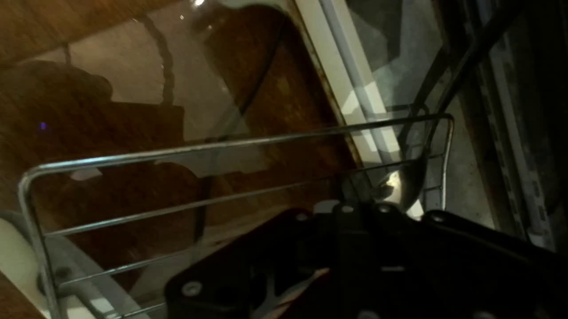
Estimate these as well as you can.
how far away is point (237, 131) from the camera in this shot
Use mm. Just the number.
193
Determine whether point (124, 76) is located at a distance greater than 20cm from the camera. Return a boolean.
false
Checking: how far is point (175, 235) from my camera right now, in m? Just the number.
0.185
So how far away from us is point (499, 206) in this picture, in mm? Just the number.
272
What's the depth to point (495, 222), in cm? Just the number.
27.5
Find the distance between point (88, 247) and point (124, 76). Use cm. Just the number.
8.9
